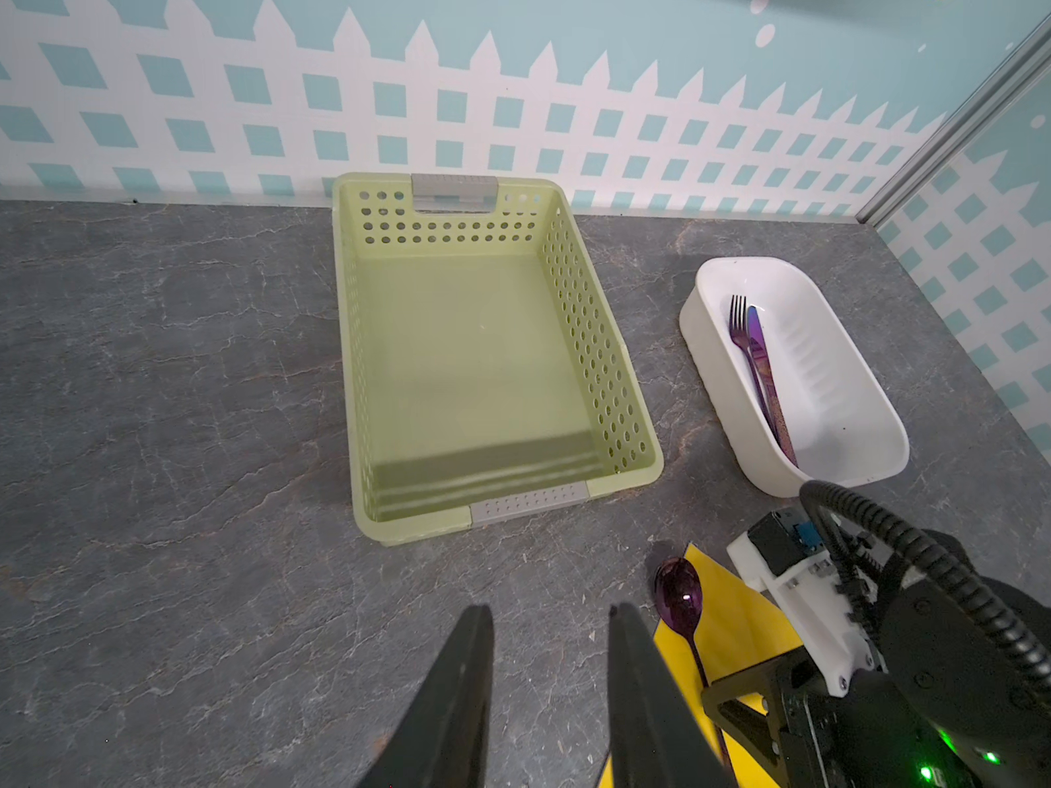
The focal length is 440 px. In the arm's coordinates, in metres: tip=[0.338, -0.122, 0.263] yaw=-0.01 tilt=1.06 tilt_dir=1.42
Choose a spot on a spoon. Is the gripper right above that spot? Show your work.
Spoon: pixel (679, 594)
Going straight down, the gripper lands at: (455, 670)
Error right in the image ≈ 0.168 m
Error up in the image ≈ 0.047 m
Image right, in the arm's axes = (cos(yaw), sin(yaw)) = (cos(-0.01), sin(-0.01)) = (1.000, -0.010)
Image up, in the arm's axes = (-sin(yaw), cos(yaw)) = (0.010, 1.000)
Move = error right × image right + error up × image up = 0.168 × (1.000, -0.010) + 0.047 × (0.010, 1.000) = (0.168, 0.045) m
New position = tip + move = (0.338, -0.122) + (0.168, 0.045) = (0.506, -0.077) m
Distance to move = √(0.168² + 0.045²) = 0.174 m
Lined up (within 0.02 m)? 0.174 ≥ 0.02, so no
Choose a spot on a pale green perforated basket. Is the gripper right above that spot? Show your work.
Pale green perforated basket: pixel (498, 420)
Going straight down, the gripper lands at: (455, 670)
Error right in the image ≈ 0.019 m
Error up in the image ≈ 0.177 m
Image right, in the arm's axes = (cos(yaw), sin(yaw)) = (cos(-0.01), sin(-0.01)) = (1.000, -0.010)
Image up, in the arm's axes = (-sin(yaw), cos(yaw)) = (0.010, 1.000)
Move = error right × image right + error up × image up = 0.019 × (1.000, -0.010) + 0.177 × (0.010, 1.000) = (0.021, 0.177) m
New position = tip + move = (0.338, -0.122) + (0.021, 0.177) = (0.359, 0.055) m
Distance to move = √(0.021² + 0.177²) = 0.178 m
Lined up (within 0.02 m)? 0.178 ≥ 0.02, so no
